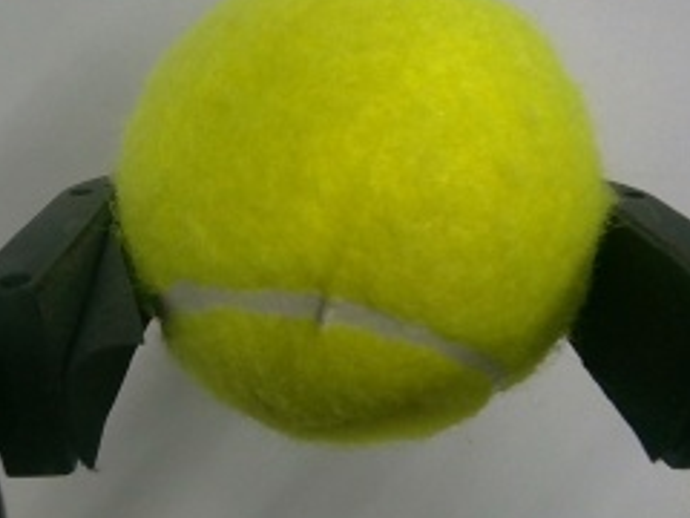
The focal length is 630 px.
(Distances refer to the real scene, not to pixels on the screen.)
### How far is the point at 248,10 to the point at 182,10? Roughly is fine.
Around 9 centimetres

### Check whether the distance from the camera to the point at 602,21 is below 30 centimetres. (Y/N)
Y

### Does the photo show a ball? (Y/N)
Y

